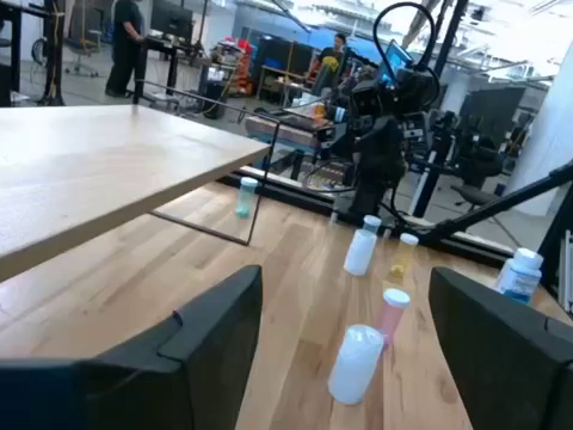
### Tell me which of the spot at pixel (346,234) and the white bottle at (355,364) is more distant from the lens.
The spot at pixel (346,234)

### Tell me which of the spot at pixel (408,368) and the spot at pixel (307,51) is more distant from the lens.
The spot at pixel (307,51)

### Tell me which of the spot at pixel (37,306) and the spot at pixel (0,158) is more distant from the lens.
The spot at pixel (37,306)

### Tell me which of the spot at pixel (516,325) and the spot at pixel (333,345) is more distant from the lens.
The spot at pixel (333,345)

